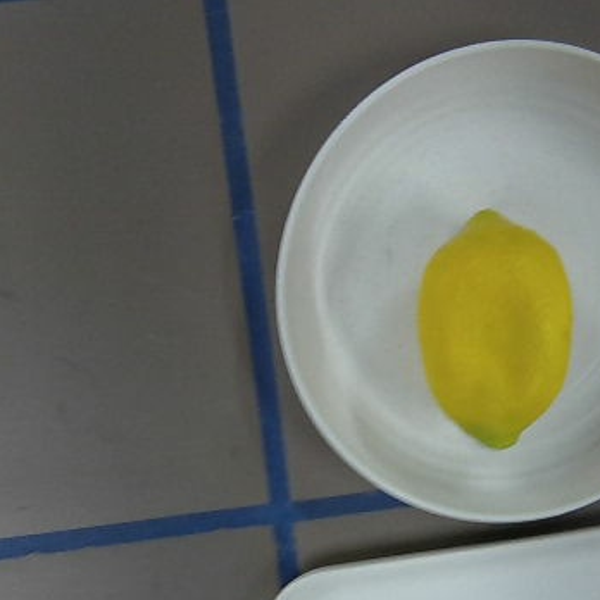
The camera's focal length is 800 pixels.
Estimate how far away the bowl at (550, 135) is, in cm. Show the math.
True size ≈ 20.0 cm
Edges: (509, 42), (509, 521)
Apparent size = 521 − 42 = 479 px
Depth = focal length × true size ÷ apparent size = 800 × 20.0 ÷ 479 = 33.4 cm
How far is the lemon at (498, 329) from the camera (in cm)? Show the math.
True size ≈ 5.7 cm
Edges: (419, 329), (571, 329)
Apparent size = 571 − 419 = 152 px
Depth = focal length × true size ÷ apparent size = 800 × 5.7 ÷ 152 = 30.0 cm
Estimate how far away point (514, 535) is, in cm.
38.0
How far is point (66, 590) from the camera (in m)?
0.374
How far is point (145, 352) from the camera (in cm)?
35.8
